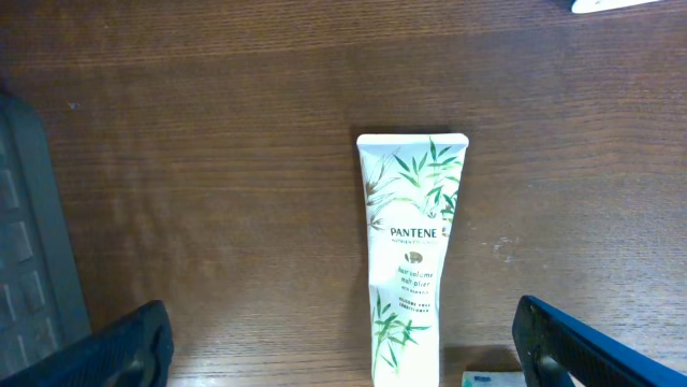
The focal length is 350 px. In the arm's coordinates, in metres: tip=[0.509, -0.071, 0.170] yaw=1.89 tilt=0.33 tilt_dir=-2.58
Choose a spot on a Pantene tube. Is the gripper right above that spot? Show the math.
Pantene tube: pixel (411, 162)
Where the gripper would land: (361, 206)
Offset right in the image ≈ 0.034 m
Offset up in the image ≈ 0.035 m
Image right, in the arm's axes = (cos(yaw), sin(yaw)) = (cos(1.89), sin(1.89)) = (-0.314, 0.949)
Image up, in the arm's axes = (-sin(yaw), cos(yaw)) = (-0.949, -0.314)
Move = offset right × image right + offset up × image up = 0.034 × (-0.314, 0.949) + 0.035 × (-0.949, -0.314) = (-0.044, 0.021) m
Target = tip + move = (0.509, -0.071) + (-0.044, 0.021) = (0.465, -0.050) m
Length of the move = √((-0.044)² + 0.021²) = 0.049 m
Lined up (within 0.02 m)? 0.049 ≥ 0.02, so no
